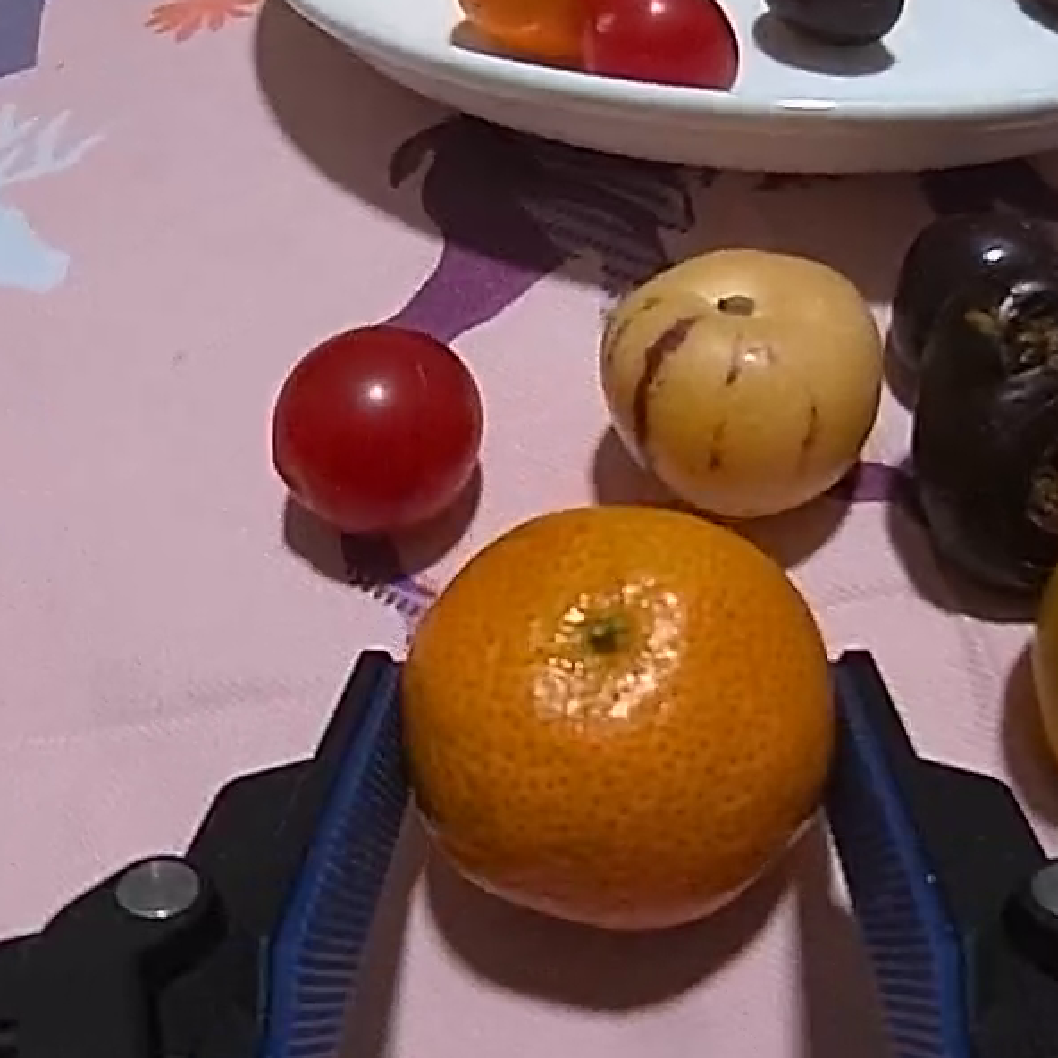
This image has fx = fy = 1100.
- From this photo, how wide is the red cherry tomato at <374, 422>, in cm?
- Around 3.0 cm across.
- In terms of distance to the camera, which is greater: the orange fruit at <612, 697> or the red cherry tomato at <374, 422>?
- I'd go with the red cherry tomato.
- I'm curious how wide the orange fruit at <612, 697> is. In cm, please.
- That'd be about 4.3 cm.
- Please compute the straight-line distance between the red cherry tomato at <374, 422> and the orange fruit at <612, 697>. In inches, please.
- Close to 2.6 in.
